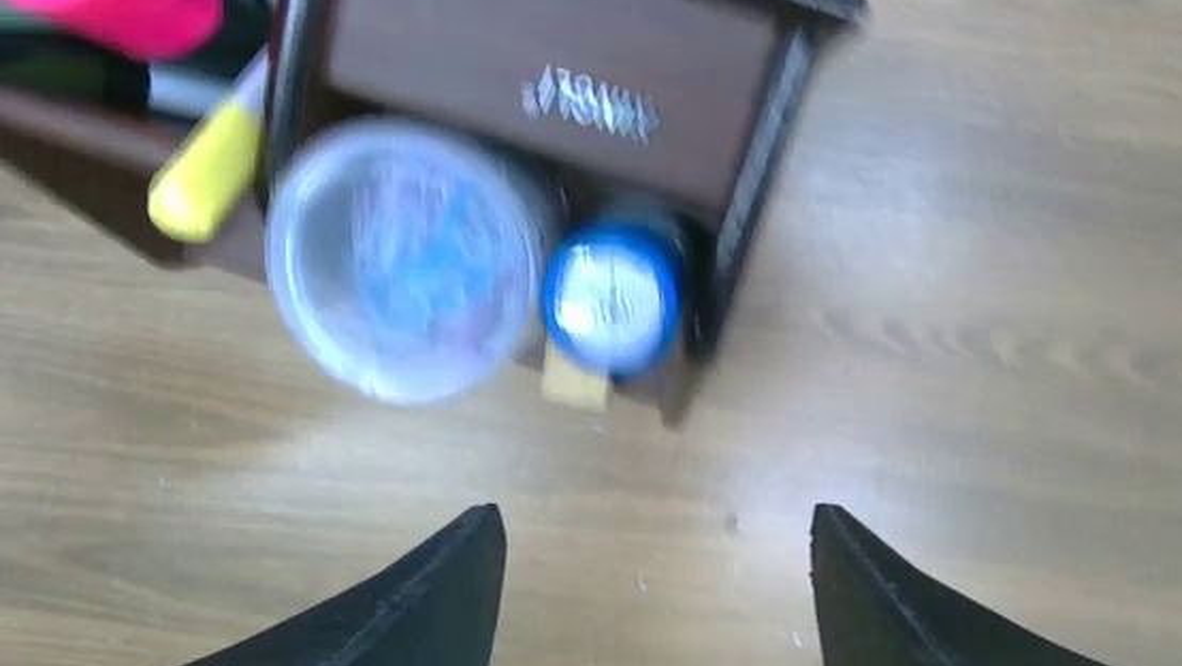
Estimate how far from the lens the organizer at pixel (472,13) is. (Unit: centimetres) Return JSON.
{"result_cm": 17.4}
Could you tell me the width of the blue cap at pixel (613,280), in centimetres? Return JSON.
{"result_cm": 2.8}
